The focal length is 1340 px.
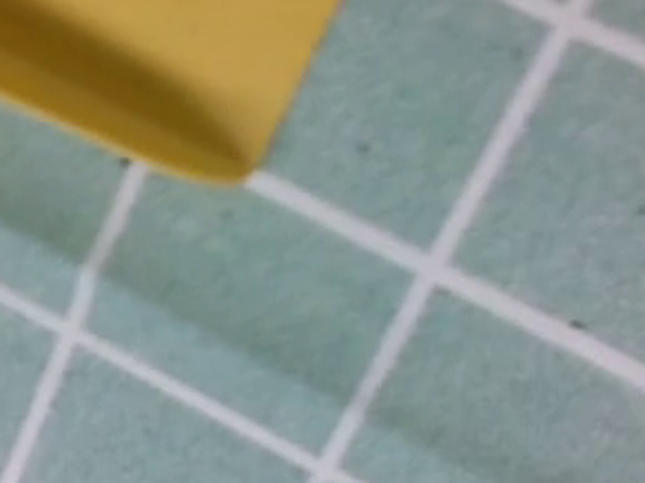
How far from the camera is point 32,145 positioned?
0.21 meters

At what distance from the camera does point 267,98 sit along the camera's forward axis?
0.20 meters

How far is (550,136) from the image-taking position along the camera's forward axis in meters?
0.19

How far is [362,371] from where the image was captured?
0.687 feet

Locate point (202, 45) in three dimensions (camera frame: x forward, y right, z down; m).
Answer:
(0.202, -0.018, -0.029)

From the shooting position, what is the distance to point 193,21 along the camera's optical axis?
0.661 feet

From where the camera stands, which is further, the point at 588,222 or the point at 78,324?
the point at 78,324

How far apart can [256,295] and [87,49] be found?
0.05 m

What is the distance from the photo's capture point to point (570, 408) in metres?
0.20

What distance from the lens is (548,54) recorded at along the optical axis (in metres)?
0.19

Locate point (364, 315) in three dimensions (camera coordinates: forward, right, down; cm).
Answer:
(20.7, 0.6, 1.1)

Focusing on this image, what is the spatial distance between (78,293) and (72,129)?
0.03 m

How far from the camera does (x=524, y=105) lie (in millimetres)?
193

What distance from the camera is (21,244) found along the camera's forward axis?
0.22 m

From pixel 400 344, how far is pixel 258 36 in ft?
0.17

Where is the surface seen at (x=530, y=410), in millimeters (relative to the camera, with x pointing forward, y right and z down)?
(205, 31, 26)

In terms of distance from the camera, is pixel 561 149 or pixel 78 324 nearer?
pixel 561 149

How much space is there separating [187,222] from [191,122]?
0.052 ft

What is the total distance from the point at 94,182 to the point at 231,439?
0.156 feet

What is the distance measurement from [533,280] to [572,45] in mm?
34
